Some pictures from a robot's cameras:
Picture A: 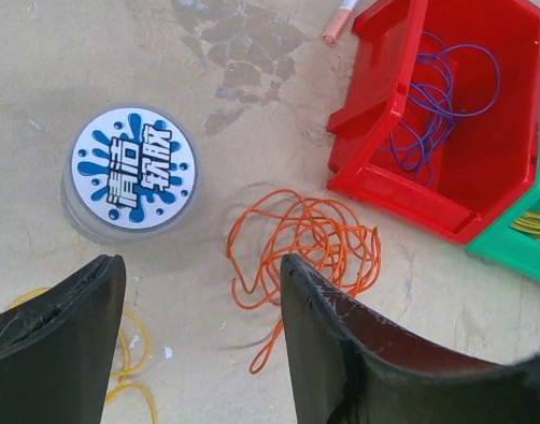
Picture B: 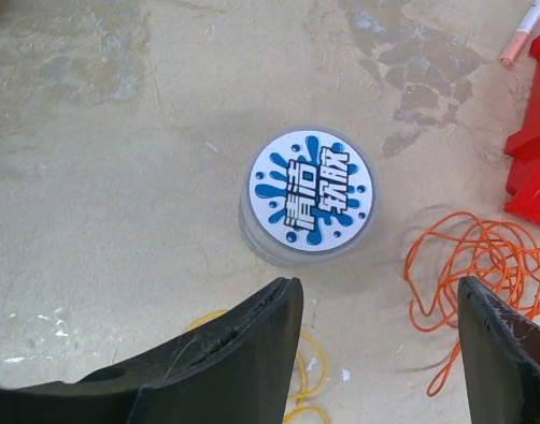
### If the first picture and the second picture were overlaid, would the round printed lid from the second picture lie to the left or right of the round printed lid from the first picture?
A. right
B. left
A. right

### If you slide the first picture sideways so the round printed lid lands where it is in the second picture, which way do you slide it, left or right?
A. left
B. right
B. right

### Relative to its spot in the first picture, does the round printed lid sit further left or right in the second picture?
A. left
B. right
B. right

